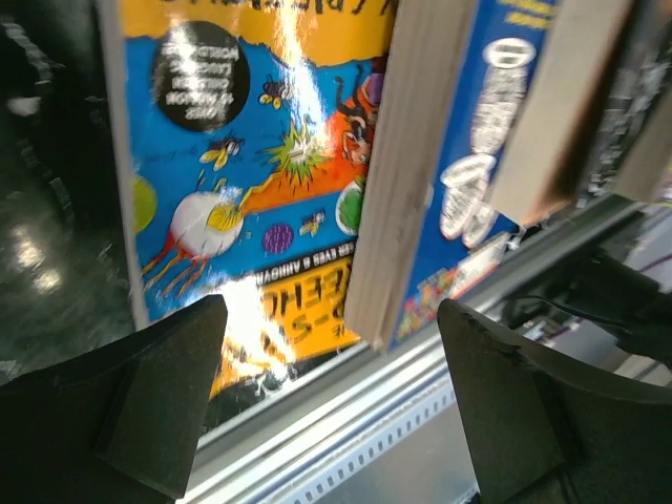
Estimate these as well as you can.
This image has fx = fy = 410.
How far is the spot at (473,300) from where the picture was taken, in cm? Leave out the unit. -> 34.1
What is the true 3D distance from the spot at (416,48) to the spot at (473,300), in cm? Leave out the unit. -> 24.2
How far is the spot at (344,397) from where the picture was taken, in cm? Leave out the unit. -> 30.7
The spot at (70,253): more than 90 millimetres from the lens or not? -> yes
